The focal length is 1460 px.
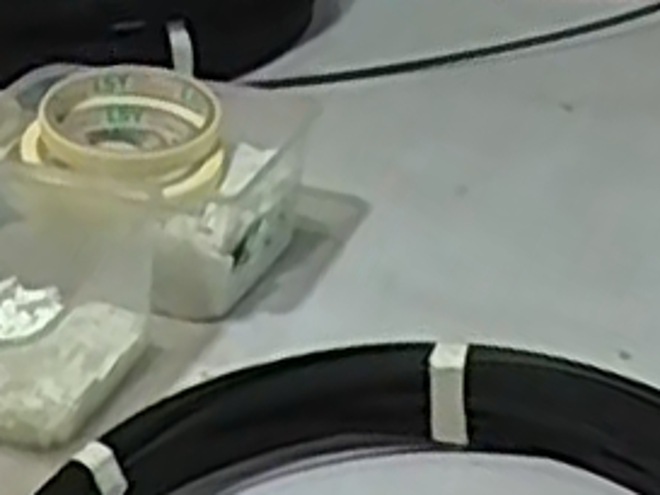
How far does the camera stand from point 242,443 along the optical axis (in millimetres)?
577

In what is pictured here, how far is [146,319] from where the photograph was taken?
2.140 ft

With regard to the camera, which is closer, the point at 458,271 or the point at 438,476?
the point at 438,476

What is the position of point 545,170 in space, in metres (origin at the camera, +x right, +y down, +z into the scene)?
(0.114, -0.041, 0.784)

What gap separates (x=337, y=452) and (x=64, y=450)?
11.8 centimetres

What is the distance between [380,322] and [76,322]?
0.466 feet

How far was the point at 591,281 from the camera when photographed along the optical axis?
2.252ft

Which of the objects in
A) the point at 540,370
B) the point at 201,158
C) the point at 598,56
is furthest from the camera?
the point at 598,56

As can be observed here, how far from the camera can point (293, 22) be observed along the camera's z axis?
971 millimetres

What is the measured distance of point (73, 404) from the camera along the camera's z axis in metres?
0.602

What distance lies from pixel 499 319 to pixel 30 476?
0.734 feet

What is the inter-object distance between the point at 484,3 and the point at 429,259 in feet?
1.208

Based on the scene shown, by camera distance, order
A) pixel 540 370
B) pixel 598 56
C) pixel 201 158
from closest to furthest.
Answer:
pixel 540 370, pixel 201 158, pixel 598 56

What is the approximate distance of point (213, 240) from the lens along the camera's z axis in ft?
2.171

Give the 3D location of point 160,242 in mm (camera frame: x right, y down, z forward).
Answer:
(-76, -2, 650)

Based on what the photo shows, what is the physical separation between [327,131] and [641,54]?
0.231 metres

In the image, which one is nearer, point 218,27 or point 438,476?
point 438,476

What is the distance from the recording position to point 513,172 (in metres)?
0.785

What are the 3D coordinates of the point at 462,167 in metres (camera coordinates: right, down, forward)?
(0.072, -0.043, 0.798)

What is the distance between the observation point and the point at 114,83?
737 millimetres

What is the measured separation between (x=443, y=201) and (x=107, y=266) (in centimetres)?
19.9

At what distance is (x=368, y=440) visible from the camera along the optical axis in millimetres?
577

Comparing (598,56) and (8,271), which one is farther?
(598,56)
